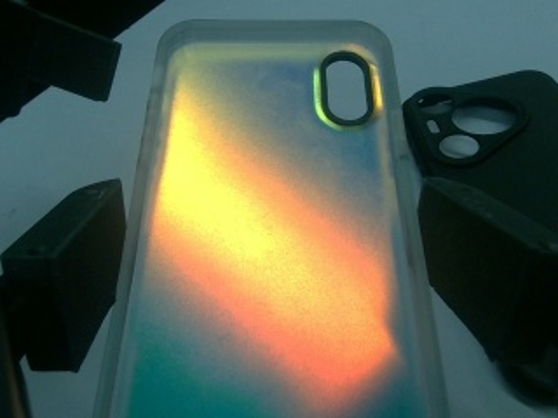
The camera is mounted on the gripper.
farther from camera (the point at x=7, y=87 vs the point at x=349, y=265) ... The point at x=7, y=87.
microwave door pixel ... No microwave door in view.
